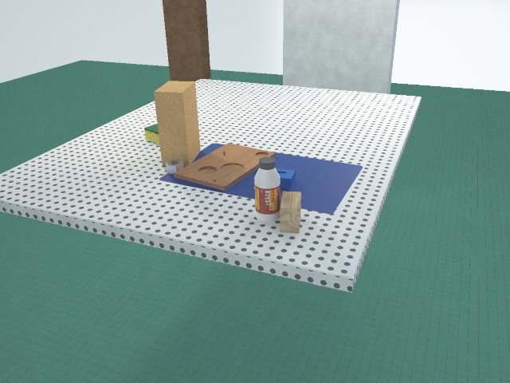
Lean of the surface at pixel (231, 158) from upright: 90°
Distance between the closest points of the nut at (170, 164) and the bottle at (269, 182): 261 mm
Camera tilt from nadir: 63°
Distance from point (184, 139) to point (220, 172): 119 mm
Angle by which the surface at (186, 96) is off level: 90°
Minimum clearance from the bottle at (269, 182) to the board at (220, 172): 117 mm
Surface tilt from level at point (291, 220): 90°
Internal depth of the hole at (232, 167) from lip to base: 5 mm
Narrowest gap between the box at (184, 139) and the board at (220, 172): 6 mm
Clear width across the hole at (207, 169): 44 mm
